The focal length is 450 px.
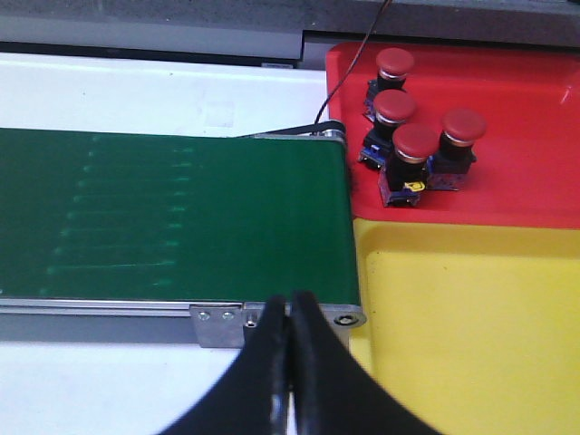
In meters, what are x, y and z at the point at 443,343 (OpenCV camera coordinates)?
(0.121, 0.105, 0.346)

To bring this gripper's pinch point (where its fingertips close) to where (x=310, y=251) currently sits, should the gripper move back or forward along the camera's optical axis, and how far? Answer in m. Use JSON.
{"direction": "forward", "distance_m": 0.194}

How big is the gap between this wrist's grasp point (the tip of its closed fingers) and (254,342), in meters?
0.031

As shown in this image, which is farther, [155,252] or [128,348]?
[128,348]

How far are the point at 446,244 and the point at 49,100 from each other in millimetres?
436

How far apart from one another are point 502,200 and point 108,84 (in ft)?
1.446

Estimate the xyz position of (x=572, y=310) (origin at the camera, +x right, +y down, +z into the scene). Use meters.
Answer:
(0.233, 0.085, 0.368)

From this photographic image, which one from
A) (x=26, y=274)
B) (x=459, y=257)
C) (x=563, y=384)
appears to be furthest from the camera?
(x=459, y=257)

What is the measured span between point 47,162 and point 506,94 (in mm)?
493

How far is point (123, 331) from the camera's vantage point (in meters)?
0.325

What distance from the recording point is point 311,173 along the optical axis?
35.4 cm

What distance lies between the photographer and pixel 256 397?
69mm

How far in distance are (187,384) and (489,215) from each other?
279 mm

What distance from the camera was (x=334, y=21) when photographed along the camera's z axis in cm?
48.7

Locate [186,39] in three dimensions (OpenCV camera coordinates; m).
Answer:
(-0.118, -0.196, 0.524)

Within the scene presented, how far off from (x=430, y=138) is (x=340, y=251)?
0.134 m

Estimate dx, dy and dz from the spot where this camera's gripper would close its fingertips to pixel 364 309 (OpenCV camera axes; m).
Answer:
(0.048, 0.035, 0.177)

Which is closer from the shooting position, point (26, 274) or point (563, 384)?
point (26, 274)

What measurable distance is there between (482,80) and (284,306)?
523 millimetres

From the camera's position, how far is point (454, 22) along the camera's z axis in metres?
0.482

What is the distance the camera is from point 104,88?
508 millimetres

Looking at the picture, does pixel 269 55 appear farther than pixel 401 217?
Yes

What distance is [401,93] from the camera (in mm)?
404

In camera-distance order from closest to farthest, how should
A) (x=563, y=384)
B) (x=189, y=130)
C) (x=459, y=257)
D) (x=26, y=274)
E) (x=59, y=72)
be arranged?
(x=26, y=274) < (x=563, y=384) < (x=459, y=257) < (x=189, y=130) < (x=59, y=72)

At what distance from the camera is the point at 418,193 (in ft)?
1.288

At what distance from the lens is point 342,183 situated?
349 mm

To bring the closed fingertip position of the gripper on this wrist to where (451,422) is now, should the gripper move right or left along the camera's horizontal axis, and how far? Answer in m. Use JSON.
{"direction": "right", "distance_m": 0.111}
